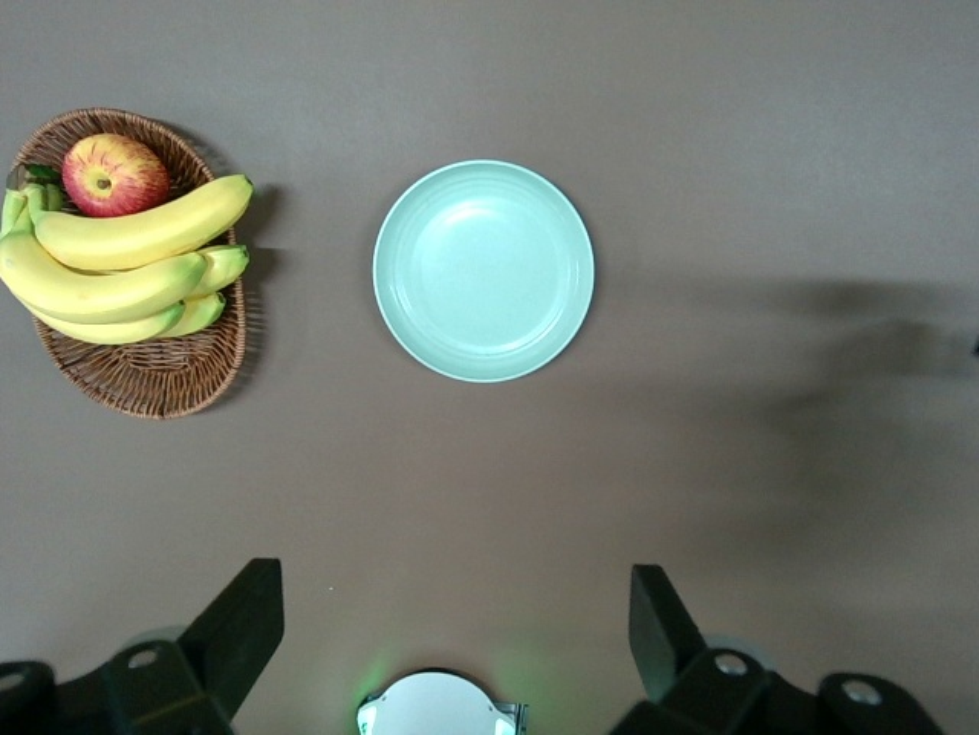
Confirm or deny: the plate at (484, 261) is wider than 10 centimeters. Yes or no? Answer: yes
From where this photo was taken, how far away is the red-yellow apple at (113, 176)? Answer: Looks like 47.4 centimeters.
Depth of the brown wicker basket at (155, 378) from the viewer? Answer: Its depth is about 58.8 centimeters.
Looking at this photo, what's the depth of the plate at (484, 261)? Answer: It's 54.9 centimeters away.
